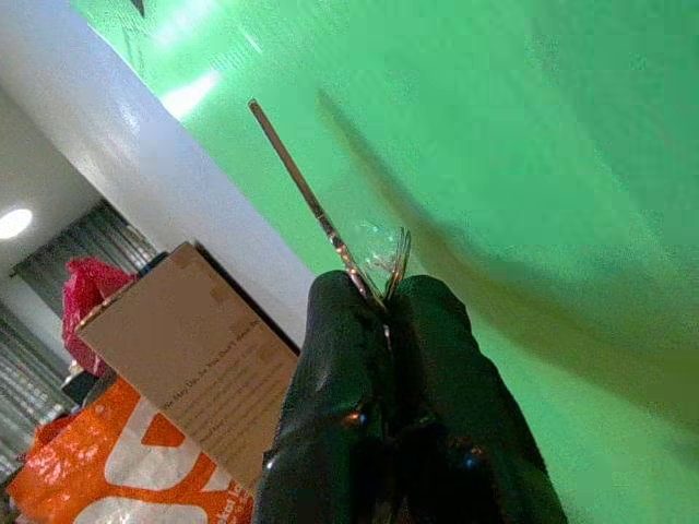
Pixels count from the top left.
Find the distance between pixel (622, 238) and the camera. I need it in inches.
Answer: Around 2.7 inches.
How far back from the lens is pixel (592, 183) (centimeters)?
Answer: That's 6.7 centimeters.
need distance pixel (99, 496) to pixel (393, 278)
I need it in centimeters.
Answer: ~75.2 centimeters
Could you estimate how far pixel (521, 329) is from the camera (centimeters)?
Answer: I'd say 10.7 centimeters.
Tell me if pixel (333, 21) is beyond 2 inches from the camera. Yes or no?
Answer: Yes.
